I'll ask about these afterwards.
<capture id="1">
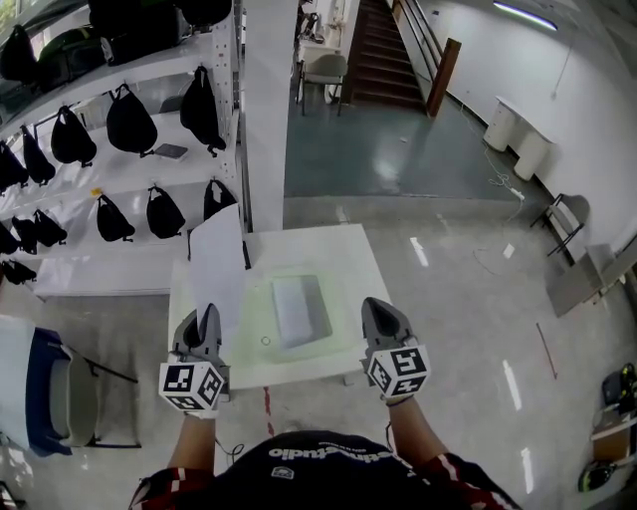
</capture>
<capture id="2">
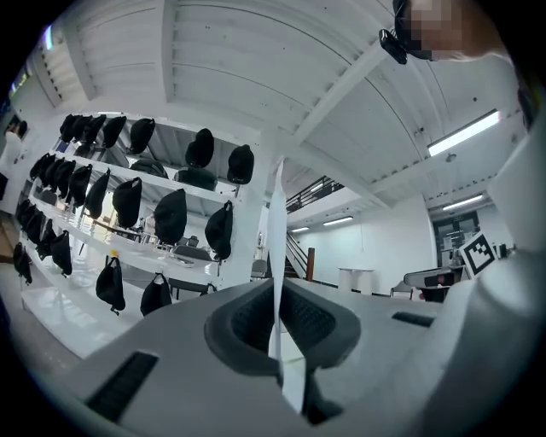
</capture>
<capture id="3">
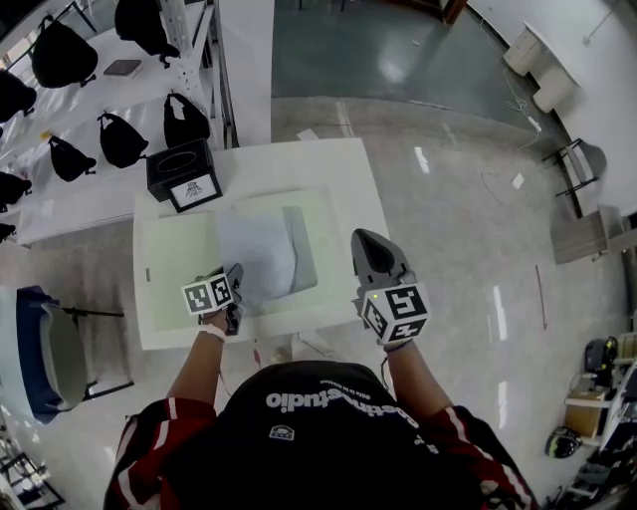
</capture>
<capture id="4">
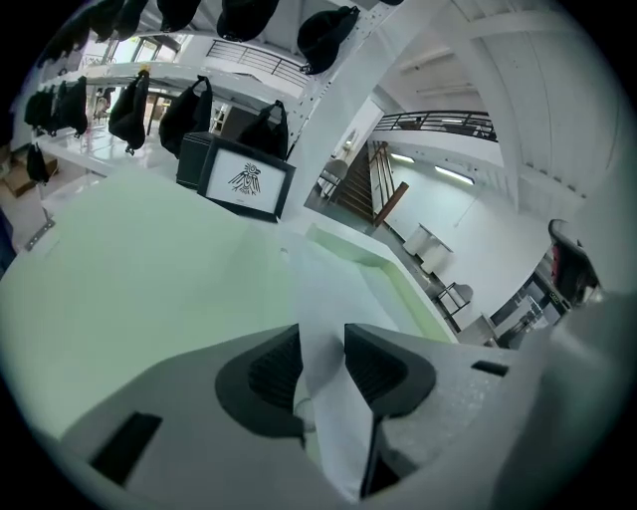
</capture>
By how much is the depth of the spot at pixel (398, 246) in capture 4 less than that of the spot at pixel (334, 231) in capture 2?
0.93 meters.
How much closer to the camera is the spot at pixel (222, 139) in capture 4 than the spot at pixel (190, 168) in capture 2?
0.57 meters.
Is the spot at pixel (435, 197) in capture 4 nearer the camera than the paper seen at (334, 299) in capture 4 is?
No.
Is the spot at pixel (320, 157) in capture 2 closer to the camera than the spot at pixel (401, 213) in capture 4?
Yes.
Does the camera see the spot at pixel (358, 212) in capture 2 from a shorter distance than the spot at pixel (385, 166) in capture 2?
No.
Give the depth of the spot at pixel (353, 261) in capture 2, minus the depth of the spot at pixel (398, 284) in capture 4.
3.15 meters.
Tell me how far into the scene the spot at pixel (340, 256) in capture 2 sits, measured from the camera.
About 3.88 meters.
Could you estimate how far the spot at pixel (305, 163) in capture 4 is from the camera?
About 0.82 meters.
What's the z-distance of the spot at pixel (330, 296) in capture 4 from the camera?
About 0.20 meters.
